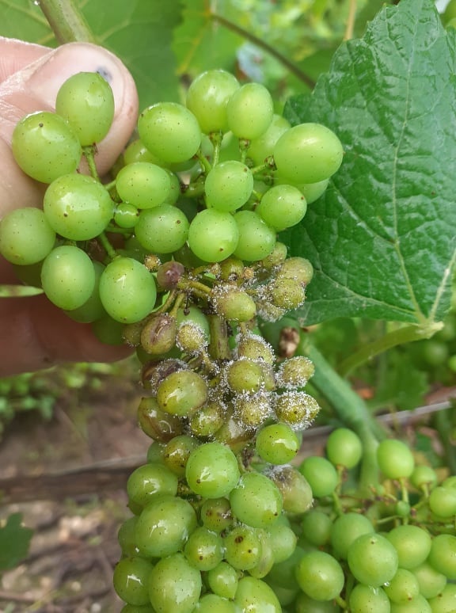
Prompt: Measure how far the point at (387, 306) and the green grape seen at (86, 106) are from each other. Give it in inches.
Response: 3.0 inches

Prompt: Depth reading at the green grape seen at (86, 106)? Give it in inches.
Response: 5.8 inches

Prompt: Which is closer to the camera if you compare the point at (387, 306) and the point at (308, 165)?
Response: The point at (308, 165)

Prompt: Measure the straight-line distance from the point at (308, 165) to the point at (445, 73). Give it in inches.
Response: 1.4 inches

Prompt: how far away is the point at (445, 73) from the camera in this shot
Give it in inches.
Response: 6.2 inches

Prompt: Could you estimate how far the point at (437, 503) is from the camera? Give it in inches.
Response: 6.5 inches

